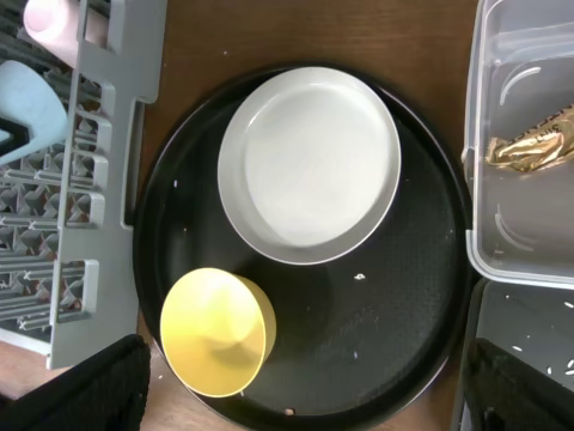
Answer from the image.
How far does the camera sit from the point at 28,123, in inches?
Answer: 13.6 in
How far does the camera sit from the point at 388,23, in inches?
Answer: 14.3 in
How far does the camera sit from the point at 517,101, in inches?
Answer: 12.1 in
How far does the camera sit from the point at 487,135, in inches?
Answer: 12.4 in
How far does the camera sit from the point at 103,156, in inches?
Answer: 16.7 in
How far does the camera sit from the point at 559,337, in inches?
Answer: 11.4 in
